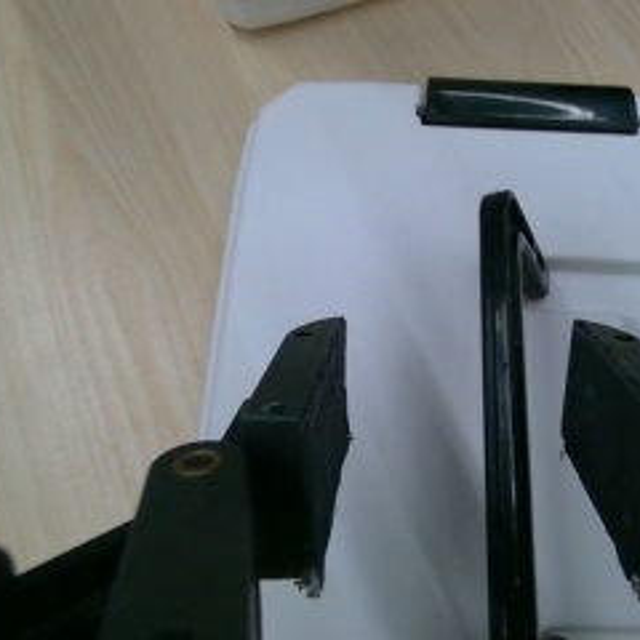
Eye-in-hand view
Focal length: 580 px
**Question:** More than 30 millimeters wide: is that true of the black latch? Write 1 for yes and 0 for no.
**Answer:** 0

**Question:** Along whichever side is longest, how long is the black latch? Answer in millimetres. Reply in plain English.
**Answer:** It's about 67 millimeters long.

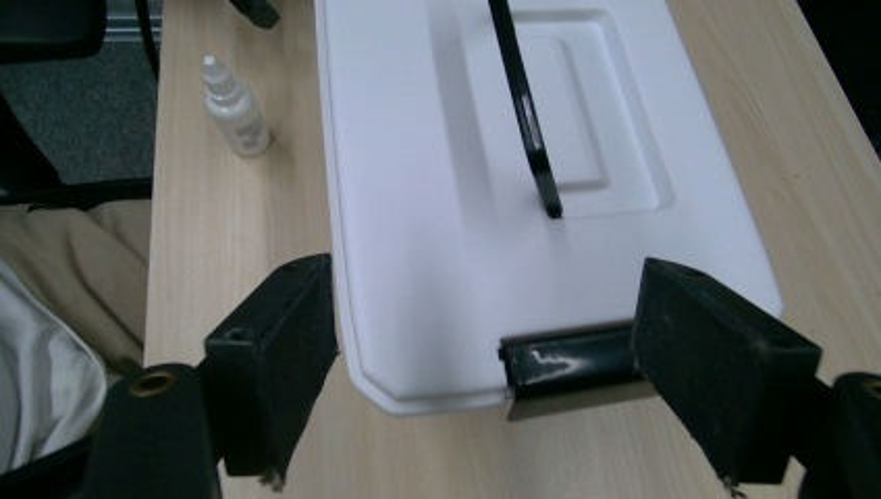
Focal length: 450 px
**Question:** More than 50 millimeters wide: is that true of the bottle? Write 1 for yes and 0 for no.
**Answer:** 0

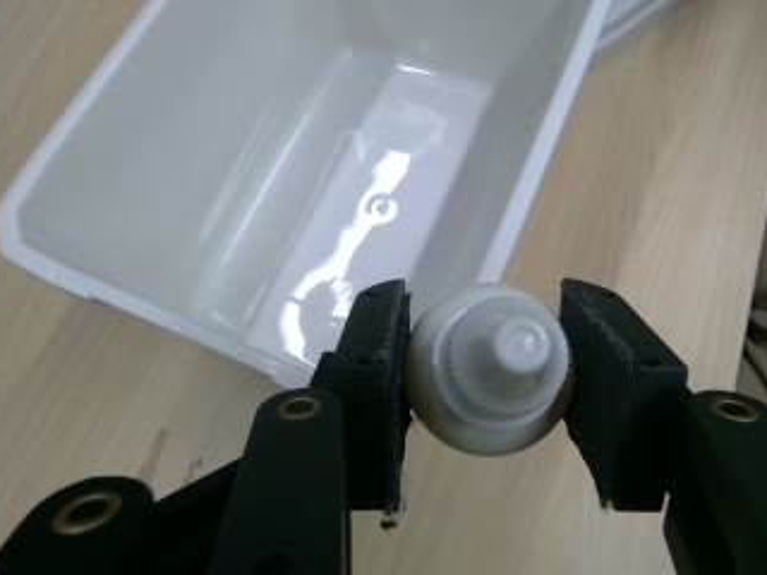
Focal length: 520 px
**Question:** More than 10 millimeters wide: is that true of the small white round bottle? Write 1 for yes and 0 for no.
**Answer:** 1

